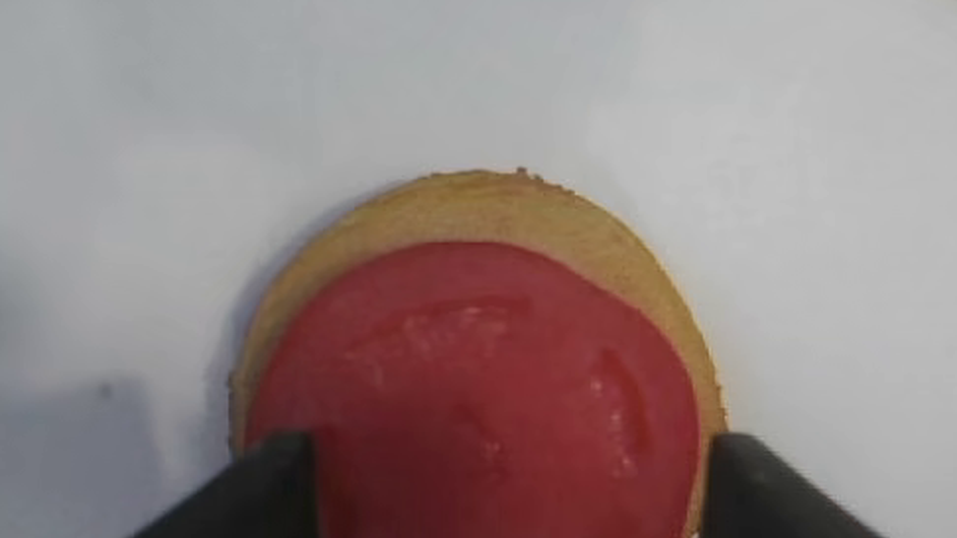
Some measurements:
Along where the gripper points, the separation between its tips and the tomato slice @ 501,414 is 2.0 inches.
